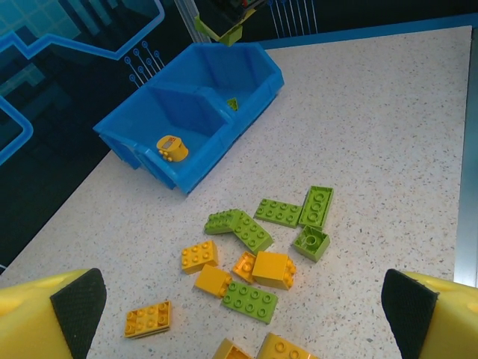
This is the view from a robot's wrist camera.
> Robot, how far are your fingertips from the tray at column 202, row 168 (millimeters)? No need to be exact.
approximately 413 mm
> How much does the wrist need to advance for the fingertips to be even with the bricks (millimeters)? No need to be exact.
approximately 175 mm
> Which way should you move, and how far in each direction, so you point directly at the bricks (millimeters)? No need to be exact.
right: 14 mm and down: 211 mm
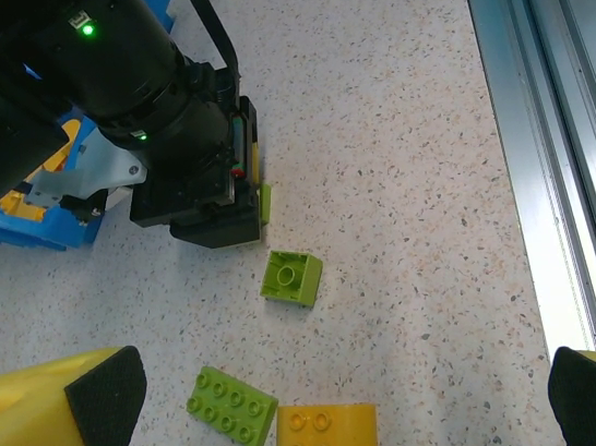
> Robot, how far are your fingertips from the small square green lego at column 291, row 278 (millimeters)? No need to be exact.
approximately 187 mm
> How much does the wrist need to advance for the fingertips to be even with the green two-by-four lego at column 233, row 407 (millimeters)? No need to be exact.
approximately 120 mm
> Which way should you move, and how far in each direction, so you point directly at the green two-by-four lego at column 233, row 407 (millimeters)? No need to be exact.
left: 74 mm and down: 164 mm
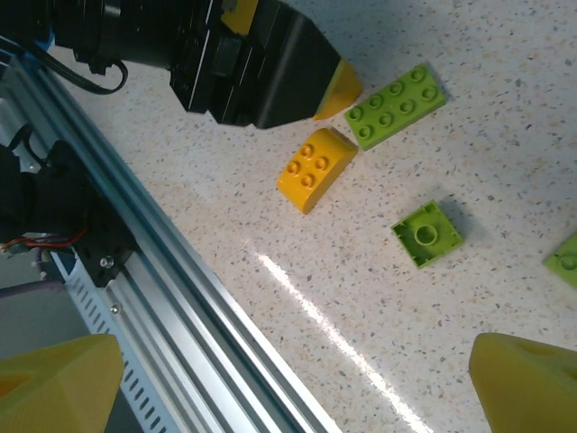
> Robot, how far are your fingertips from the small green square brick at column 427, row 233 (millimeters)? No need to be exact.
approximately 154 mm
> How much does the wrist need to advance for the fingertips to be even with the metal rail at column 180, row 298 (millimeters)? No need to be exact.
approximately 199 mm
